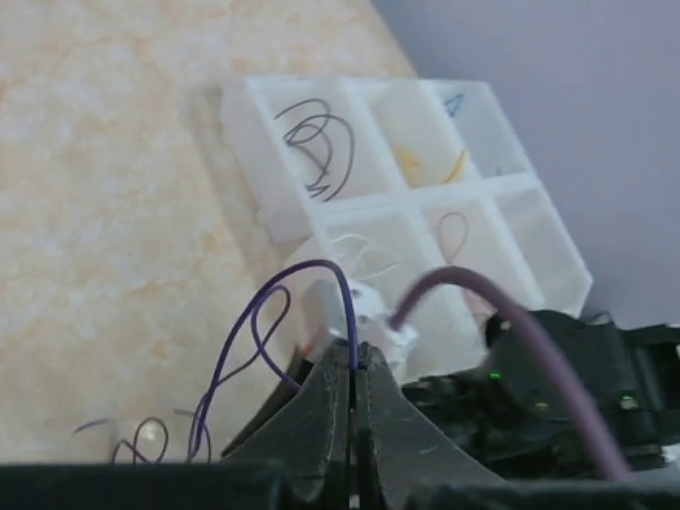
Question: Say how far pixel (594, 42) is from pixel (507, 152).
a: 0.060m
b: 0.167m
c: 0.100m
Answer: b

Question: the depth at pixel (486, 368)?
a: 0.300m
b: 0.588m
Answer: a

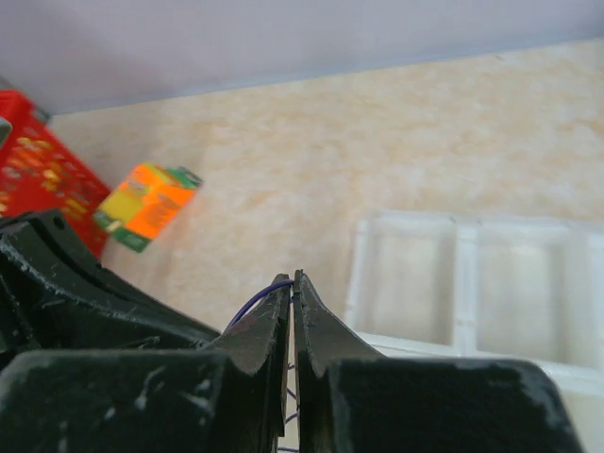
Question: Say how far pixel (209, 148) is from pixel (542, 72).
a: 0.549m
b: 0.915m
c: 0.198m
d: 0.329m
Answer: a

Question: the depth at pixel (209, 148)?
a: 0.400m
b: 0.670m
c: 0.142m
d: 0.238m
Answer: b

